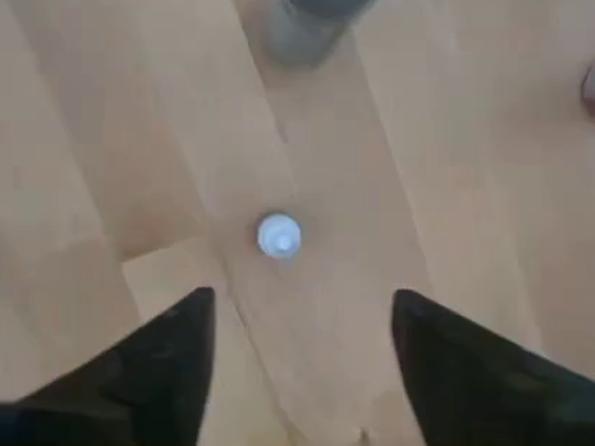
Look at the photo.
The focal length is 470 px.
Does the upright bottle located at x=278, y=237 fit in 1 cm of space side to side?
No.

